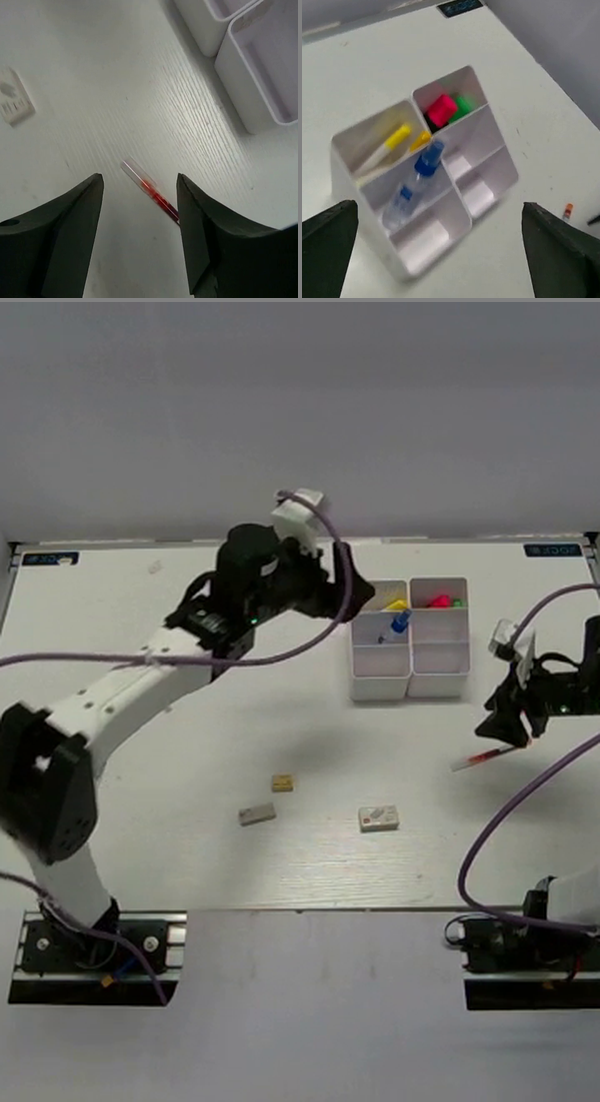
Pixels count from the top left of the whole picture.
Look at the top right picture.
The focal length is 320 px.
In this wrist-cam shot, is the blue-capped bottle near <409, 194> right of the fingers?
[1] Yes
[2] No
[2] No
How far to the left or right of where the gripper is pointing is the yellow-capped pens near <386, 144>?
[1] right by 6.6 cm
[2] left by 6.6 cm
[2] left by 6.6 cm
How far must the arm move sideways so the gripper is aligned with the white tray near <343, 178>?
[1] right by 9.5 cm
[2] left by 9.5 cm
[2] left by 9.5 cm
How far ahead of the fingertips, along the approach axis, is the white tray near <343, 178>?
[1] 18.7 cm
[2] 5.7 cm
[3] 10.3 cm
[3] 10.3 cm
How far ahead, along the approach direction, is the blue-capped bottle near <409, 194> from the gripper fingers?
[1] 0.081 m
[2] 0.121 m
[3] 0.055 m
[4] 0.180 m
[2] 0.121 m
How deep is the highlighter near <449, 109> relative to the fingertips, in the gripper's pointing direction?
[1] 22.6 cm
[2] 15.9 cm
[1] 22.6 cm
